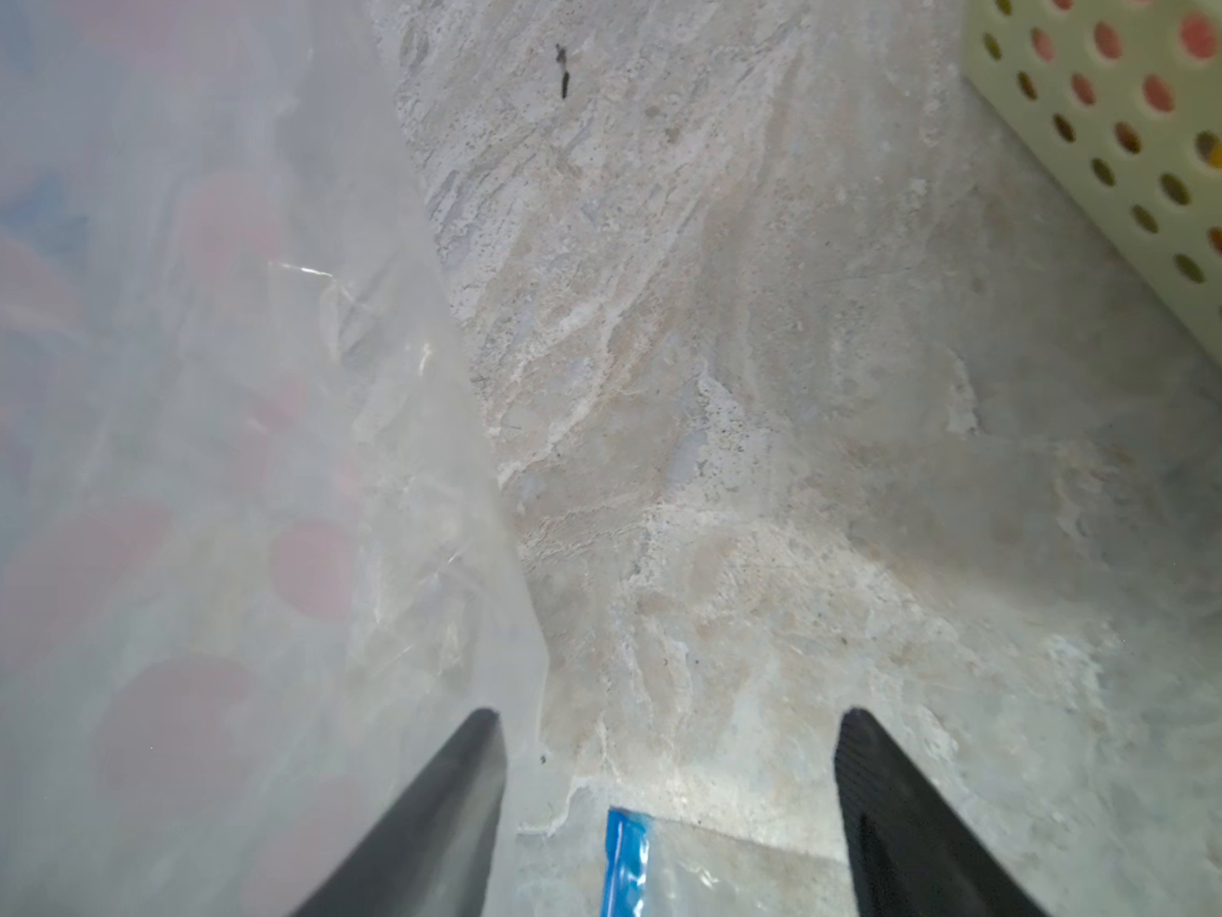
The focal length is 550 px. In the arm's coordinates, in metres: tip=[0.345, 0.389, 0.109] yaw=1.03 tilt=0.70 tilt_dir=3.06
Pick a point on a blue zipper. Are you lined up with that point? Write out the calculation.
Blue zipper: at (627, 861)
Spot straight below the gripper: (777, 637)
Gap right in the picture ≈ -0.053 m
Gap up in the picture ≈ -0.074 m
Picture right, in the arm's axes = (cos(yaw), sin(yaw)) = (cos(1.03), sin(1.03)) = (0.515, 0.857)
Picture up, in the arm's axes = (-sin(yaw), cos(yaw)) = (-0.857, 0.515)
Move = gap right × picture right + gap up × picture up = -0.053 × (0.515, 0.857) + (-0.074) × (-0.857, 0.515) = (0.036, -0.084) m
Target = tip + move = (0.345, 0.389) + (0.036, -0.084) = (0.381, 0.305) m
Length of the move = √(0.036² + (-0.084)²) = 0.091 m
Lined up (within 0.02 m)? 0.091 ≥ 0.02, so no
